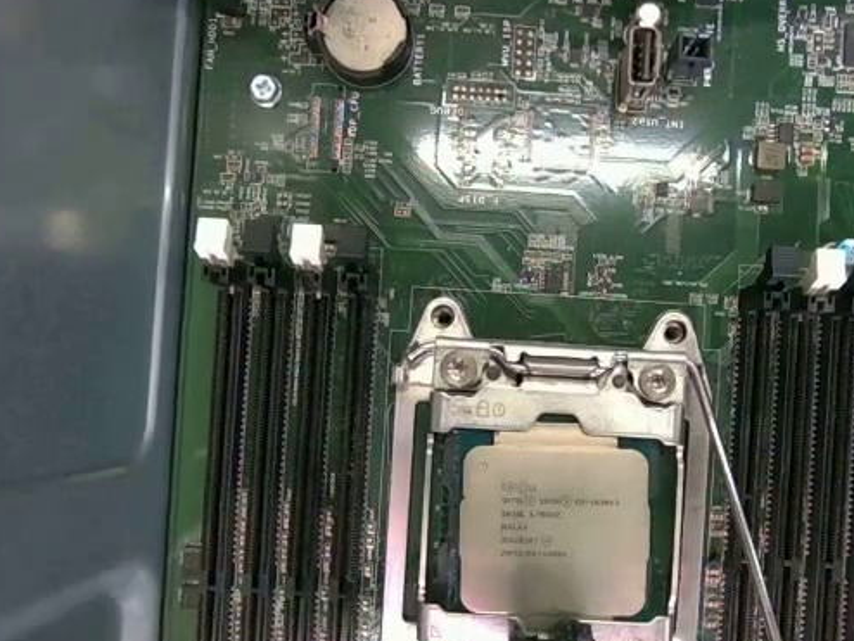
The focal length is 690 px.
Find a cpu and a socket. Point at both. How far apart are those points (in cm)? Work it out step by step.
Cpu: pixel (552, 524), depth ≈ 15.7 cm
Socket: pixel (405, 481), depth ≈ 16.3 cm
Offset across the image ≈ 3.6 cm
Depth offset = 16.3 - 15.7 = 0.6 cm
Straight-line distance = sqrt(offset across the image^2 + depth offset^2) = sqrt(3.6^2 + 0.6^2) = 3.6 cm
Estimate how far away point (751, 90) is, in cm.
16.8
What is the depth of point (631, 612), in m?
0.158
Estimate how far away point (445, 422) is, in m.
0.159
